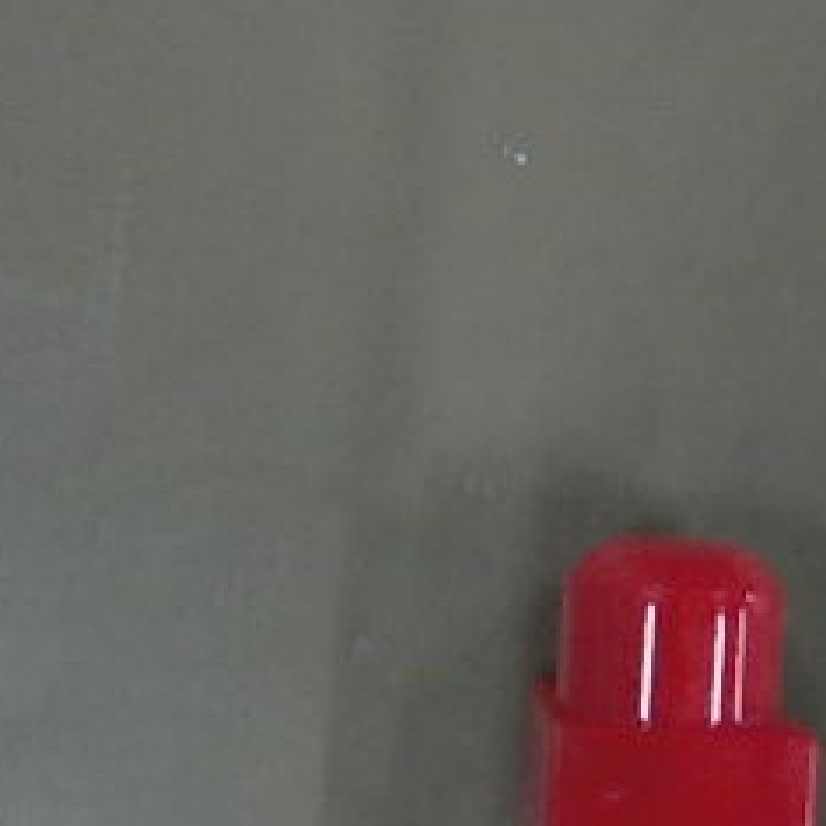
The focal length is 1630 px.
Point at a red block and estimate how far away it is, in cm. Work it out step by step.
Location: (673, 771)
Endpoints: (541, 792), (814, 800)
Apparent span = sqrt((814 - 541)**2 + (800 - 792)**2) = 273 px
Real span ~ 2.9 cm
Depth = focal length * real span / apparent span = 1630 * 2.9 / 273 = 17.3 cm
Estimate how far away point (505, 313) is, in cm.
19.9
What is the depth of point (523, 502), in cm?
20.0
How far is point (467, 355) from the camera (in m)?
0.199
